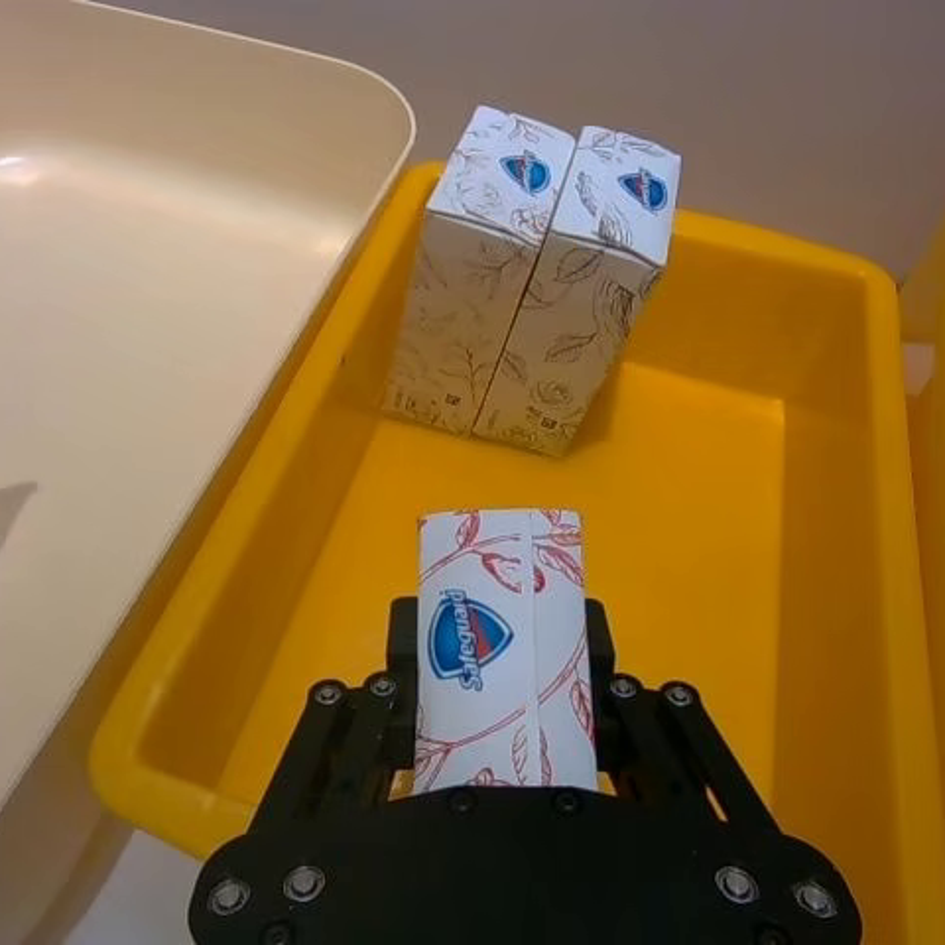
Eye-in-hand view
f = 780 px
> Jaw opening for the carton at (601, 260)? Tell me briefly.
Measured across, the carton at (601, 260) comes to 33 mm.
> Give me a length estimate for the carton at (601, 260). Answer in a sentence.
A ruler laid along the carton at (601, 260) would read about 110 mm.
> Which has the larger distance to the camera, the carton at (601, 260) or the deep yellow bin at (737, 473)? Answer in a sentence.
Of the carton at (601, 260) and the deep yellow bin at (737, 473), the more distant from the viewpoint is the deep yellow bin.
